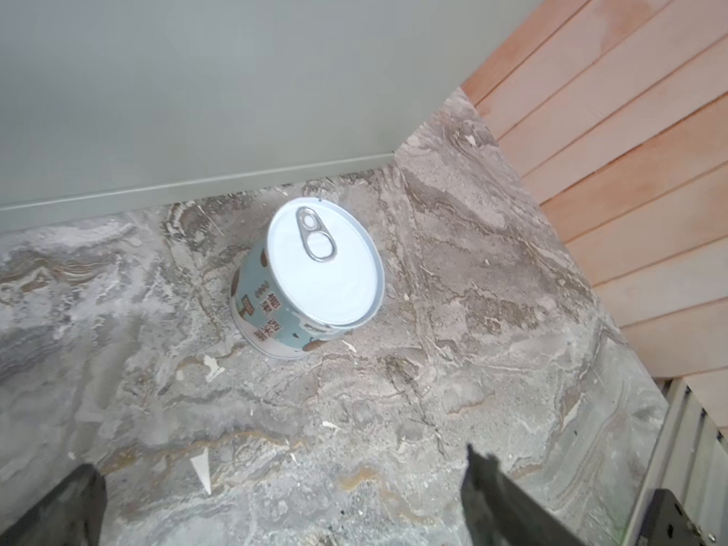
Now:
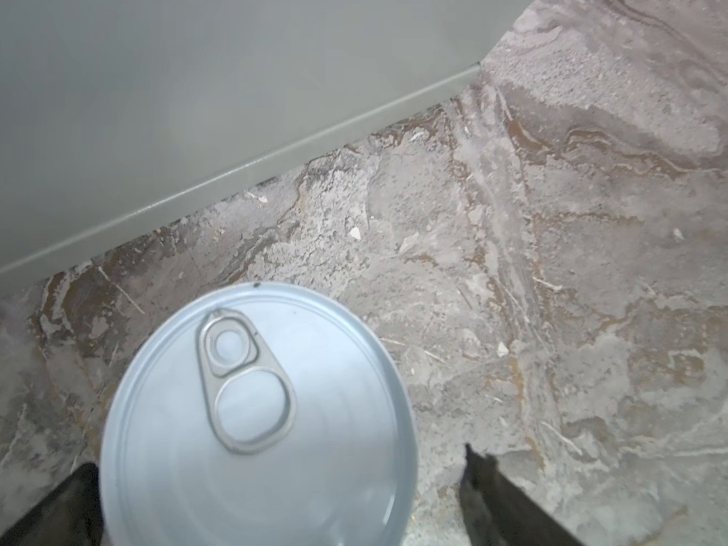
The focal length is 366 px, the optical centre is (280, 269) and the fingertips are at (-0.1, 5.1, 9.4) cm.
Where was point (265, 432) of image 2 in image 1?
[326, 256]
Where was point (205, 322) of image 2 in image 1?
[299, 210]
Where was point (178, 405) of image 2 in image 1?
[291, 237]
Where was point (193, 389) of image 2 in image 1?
[296, 233]
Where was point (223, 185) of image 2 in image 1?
[269, 177]
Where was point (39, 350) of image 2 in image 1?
[167, 240]
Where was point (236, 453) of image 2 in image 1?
[315, 260]
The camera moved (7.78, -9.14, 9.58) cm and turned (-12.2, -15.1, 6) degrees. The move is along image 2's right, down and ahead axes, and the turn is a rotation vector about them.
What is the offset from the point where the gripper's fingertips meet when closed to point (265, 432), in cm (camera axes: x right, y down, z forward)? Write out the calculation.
In image 1: (326, 256)
Lens distortion: small
With the camera's turn undone = (326, 256) rotated by (12.2, 15.1, -6) degrees = (427, 161)
Shift in y = 161 - 432 = -271 px
Pixels from centre = 161 - 269 = -108 px
Depth = (focal length · move down - pixels from centre · move ahead) / shift = (366 · (-9.14) - (-108) · 9.58) / (-271) = (-3345.24 - (-1034.64)) / (-271) = -2310.6 / (-271) = 8.5 cm
Right of the camera ≈ -0.3 cm
Down from the camera ≈ 3.5 cm
From the fingertips = (right, down, depth) - fingertips = (-0.3, 3.5, 8.5) - (-0.1, 5.1, 9.4) = (-0.2, -1.6, -0.9) cm
Between the fingers? maybe
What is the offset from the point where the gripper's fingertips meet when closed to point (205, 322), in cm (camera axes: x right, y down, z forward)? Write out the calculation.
In image 1: (299, 210)
Lens distortion: small
With the camera's turn undone = (299, 210) rotated by (12.2, 15.1, -6) degrees = (392, 113)
Shift in y = 113 - 322 = -209 px
Pixels from centre = 113 - 269 = -156 px
Depth = (focal length · move down - pixels from centre · move ahead) / shift = (366 · (-9.14) - (-156) · 9.58) / (-209) = (-3345.24 - (-1494.48)) / (-209) = -1850.76 / (-209) = 8.9 cm
Right of the camera = (x - centre x) · depth / focal length = (205 - 280) · 8.9 / 366 = -1.8 cm
Down from the camera = (y - centre y) · depth / focal length = (322 - 269) · 8.9 / 366 = 1.3 cm
From the fingertips = (right, down, depth) - fingertips = (-1.8, 1.3, 8.9) - (-0.1, 5.1, 9.4) = (-1.7, -3.8, -0.5) cm
Between the fingers? no
